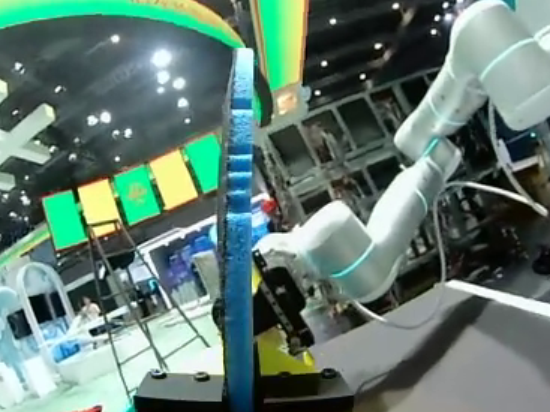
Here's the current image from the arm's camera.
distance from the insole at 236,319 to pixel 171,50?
About 569 cm.
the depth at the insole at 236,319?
About 8 cm.
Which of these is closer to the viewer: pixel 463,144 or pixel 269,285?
Pixel 269,285.
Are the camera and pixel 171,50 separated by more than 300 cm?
Yes.
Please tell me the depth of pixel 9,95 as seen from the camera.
About 369 cm.
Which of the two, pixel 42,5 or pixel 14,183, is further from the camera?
Pixel 14,183.
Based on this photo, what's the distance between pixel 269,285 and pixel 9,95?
About 589 cm.
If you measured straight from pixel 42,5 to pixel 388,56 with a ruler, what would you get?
About 685 cm.
